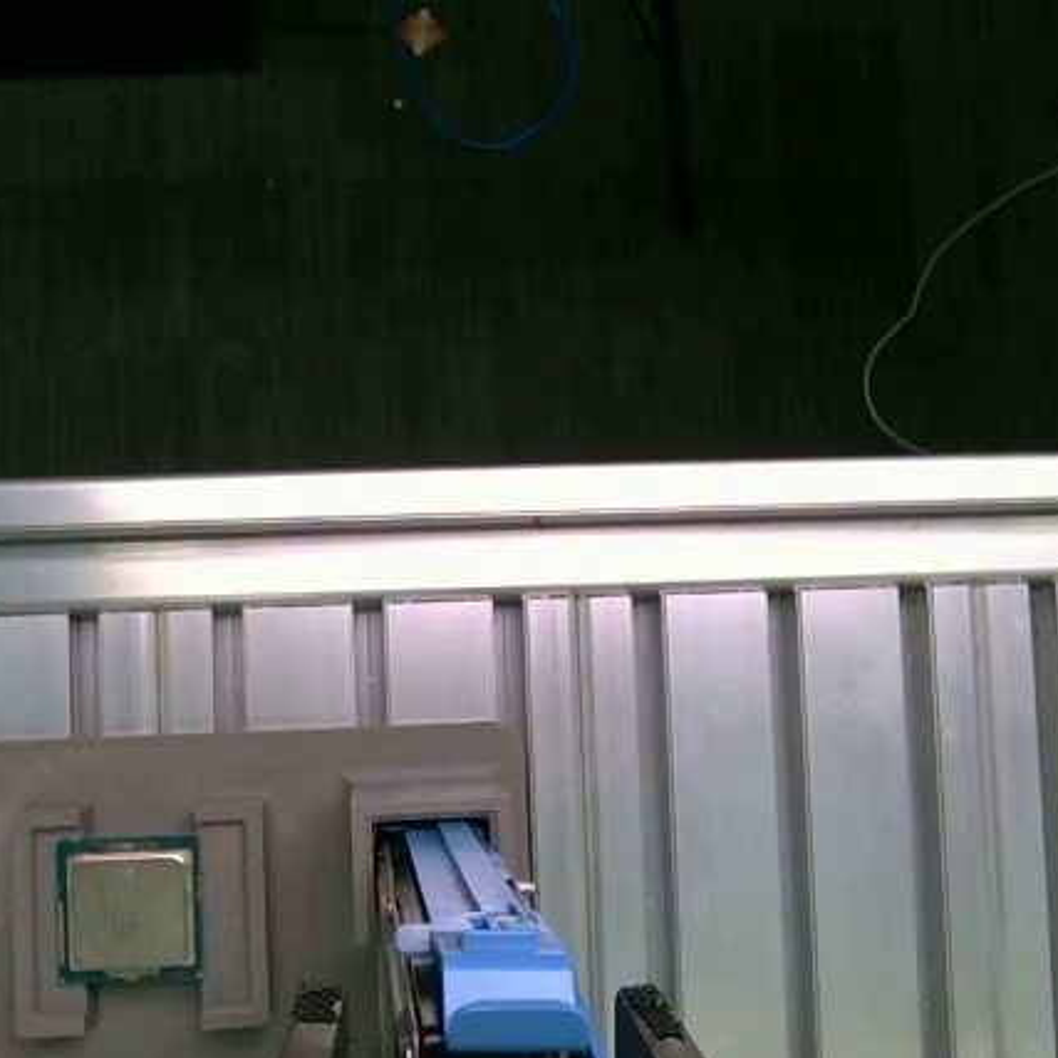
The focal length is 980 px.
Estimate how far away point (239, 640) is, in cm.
27.3
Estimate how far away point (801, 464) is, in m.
0.281
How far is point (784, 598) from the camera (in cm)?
28.4
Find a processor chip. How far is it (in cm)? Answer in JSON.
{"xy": [127, 890], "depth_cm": 24.9}
